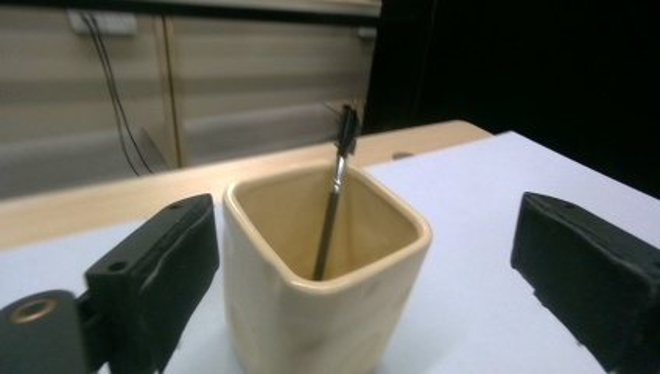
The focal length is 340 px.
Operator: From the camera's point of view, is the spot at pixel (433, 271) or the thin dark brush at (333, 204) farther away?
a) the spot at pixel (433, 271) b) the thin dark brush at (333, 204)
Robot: a) the spot at pixel (433, 271)
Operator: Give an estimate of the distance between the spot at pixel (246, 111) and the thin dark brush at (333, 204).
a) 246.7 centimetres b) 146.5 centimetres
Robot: b) 146.5 centimetres
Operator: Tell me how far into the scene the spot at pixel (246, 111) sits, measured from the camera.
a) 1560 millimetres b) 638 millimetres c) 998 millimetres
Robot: a) 1560 millimetres
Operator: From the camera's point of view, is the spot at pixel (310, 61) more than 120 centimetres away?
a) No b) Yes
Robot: b) Yes
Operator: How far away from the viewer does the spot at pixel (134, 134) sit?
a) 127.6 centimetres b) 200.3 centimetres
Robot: a) 127.6 centimetres
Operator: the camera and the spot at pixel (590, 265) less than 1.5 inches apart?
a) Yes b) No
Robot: b) No
